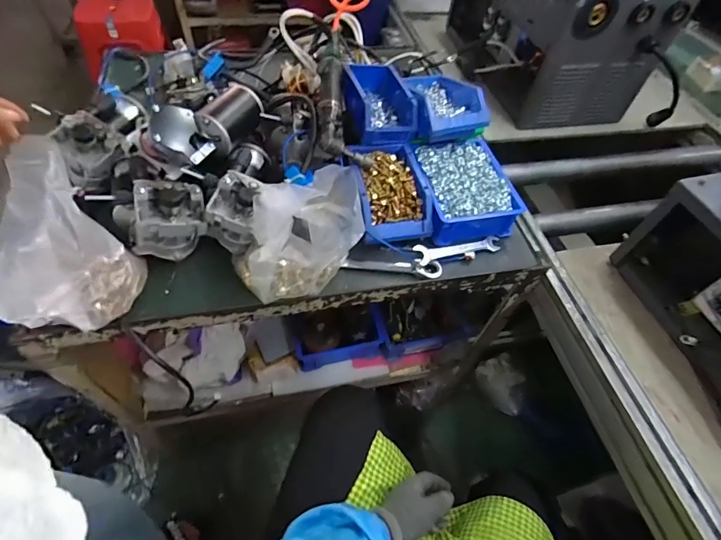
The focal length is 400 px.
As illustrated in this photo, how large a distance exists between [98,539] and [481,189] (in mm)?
920

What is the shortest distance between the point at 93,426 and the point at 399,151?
115.9cm

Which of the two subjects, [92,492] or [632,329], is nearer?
[632,329]

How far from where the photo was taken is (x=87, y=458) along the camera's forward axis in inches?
43.23

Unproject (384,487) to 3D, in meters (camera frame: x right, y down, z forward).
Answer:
(0.035, 0.312, 0.569)

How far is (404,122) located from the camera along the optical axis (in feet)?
2.328

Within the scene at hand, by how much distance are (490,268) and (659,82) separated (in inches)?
24.95

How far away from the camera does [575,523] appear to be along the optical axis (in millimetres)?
1017

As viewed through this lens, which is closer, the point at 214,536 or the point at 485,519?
the point at 485,519

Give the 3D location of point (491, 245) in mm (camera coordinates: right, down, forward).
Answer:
(222, -42, 674)

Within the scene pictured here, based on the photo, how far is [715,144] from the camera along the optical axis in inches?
39.18

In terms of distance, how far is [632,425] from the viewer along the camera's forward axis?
524 millimetres

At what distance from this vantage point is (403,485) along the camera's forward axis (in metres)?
0.579

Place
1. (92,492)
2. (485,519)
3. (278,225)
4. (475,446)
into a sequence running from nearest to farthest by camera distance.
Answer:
(278,225) → (485,519) → (92,492) → (475,446)

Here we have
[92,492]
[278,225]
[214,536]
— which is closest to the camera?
[278,225]

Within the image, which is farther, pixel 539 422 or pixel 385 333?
pixel 539 422

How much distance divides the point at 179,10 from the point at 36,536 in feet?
7.498

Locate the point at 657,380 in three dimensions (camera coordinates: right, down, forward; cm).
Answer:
(41.5, 15.4, 55.5)

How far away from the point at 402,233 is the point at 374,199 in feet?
0.236

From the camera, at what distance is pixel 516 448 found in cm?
112.9

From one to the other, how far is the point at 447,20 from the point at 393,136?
757 millimetres

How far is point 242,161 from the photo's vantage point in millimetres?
610

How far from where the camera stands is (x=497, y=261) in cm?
65.8
